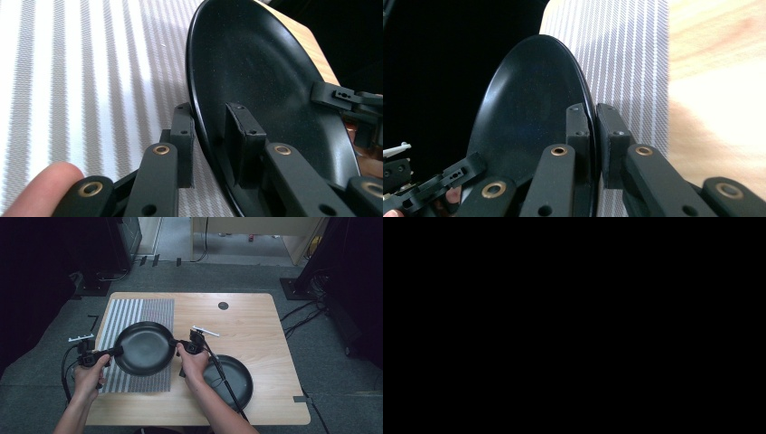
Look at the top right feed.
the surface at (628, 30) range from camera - 226 millimeters.
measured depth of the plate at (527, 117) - 184 millimeters.
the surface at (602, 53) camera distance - 253 millimeters.
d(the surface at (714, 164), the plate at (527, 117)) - 149 millimeters.
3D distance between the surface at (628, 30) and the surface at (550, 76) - 121 millimeters.
